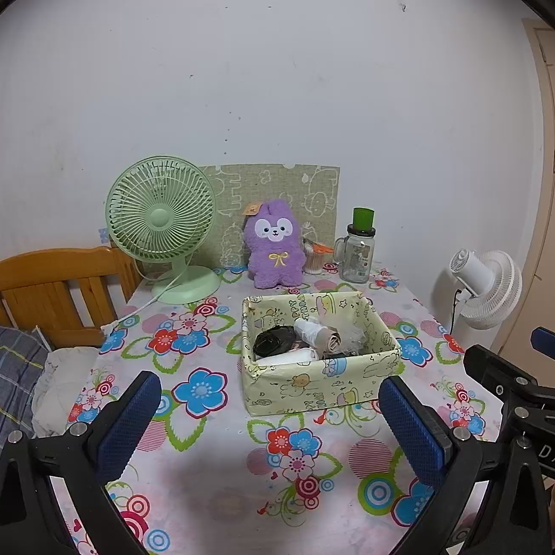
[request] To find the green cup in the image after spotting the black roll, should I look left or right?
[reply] right
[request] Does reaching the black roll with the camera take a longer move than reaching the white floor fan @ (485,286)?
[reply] no
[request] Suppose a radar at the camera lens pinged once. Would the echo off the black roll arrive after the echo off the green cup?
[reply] no
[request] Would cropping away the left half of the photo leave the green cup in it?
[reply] yes
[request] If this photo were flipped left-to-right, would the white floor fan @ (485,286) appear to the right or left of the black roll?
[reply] left
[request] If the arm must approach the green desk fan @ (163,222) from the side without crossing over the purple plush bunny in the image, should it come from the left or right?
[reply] left
